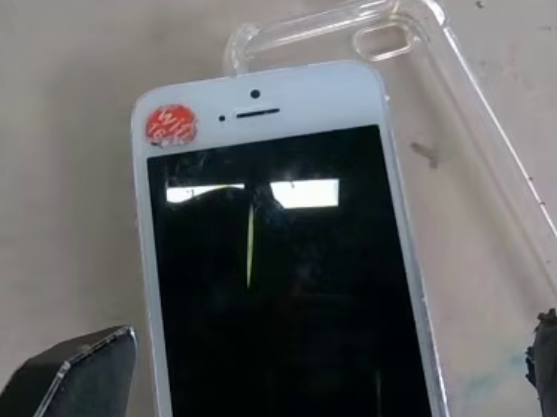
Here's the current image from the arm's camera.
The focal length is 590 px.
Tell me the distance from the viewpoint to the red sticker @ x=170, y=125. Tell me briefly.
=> The camera sees the red sticker @ x=170, y=125 at a depth of 129 millimeters.
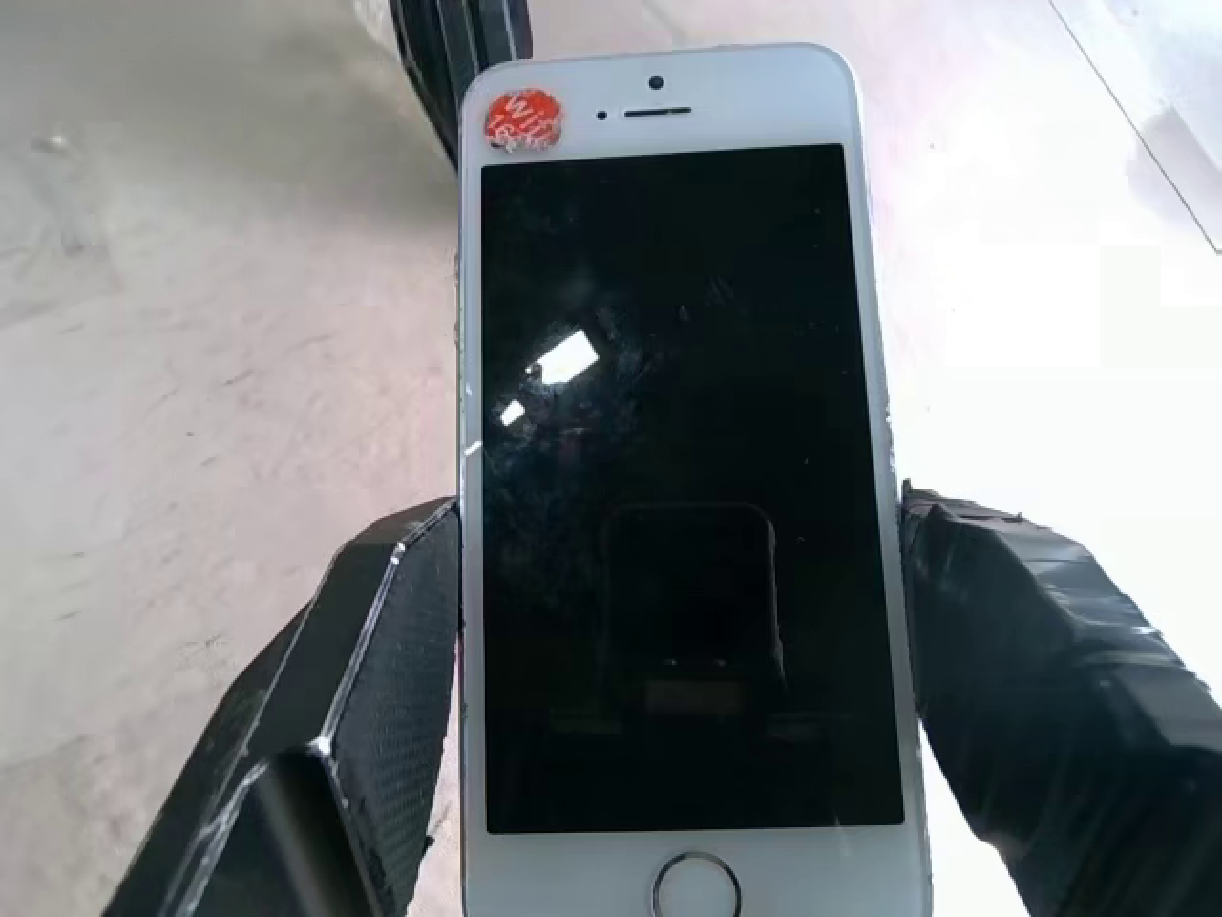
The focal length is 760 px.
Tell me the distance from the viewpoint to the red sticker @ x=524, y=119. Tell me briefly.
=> The camera sees the red sticker @ x=524, y=119 at a depth of 109 millimeters.
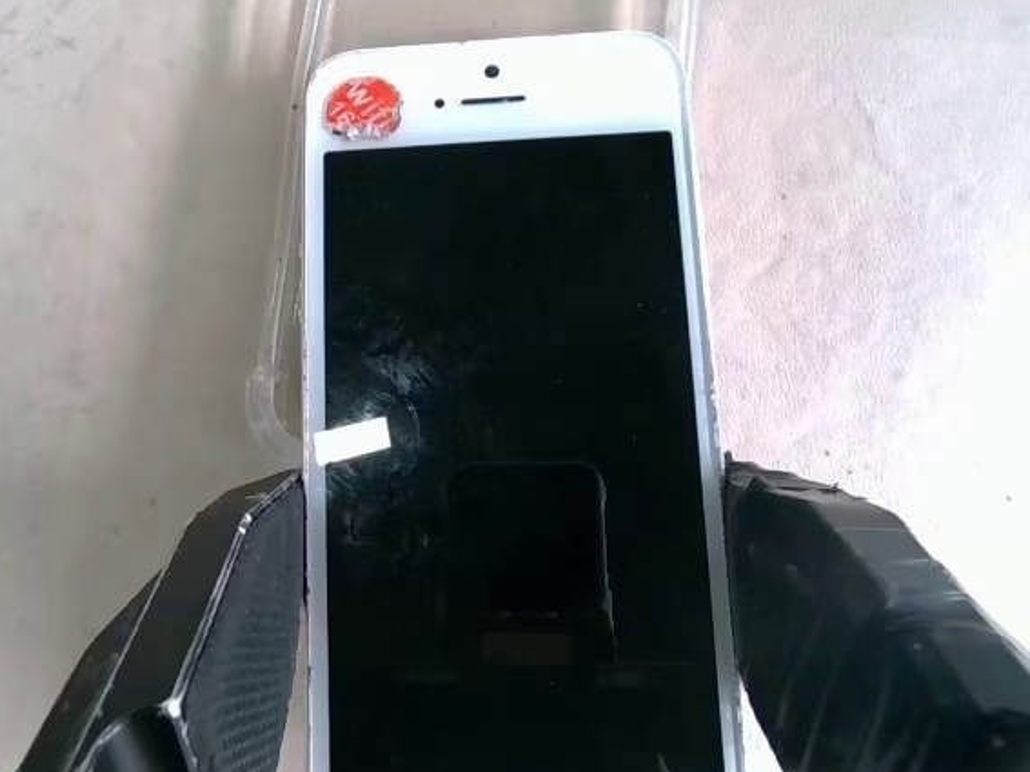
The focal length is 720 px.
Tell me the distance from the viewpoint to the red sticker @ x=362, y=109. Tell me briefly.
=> The camera sees the red sticker @ x=362, y=109 at a depth of 105 millimeters.
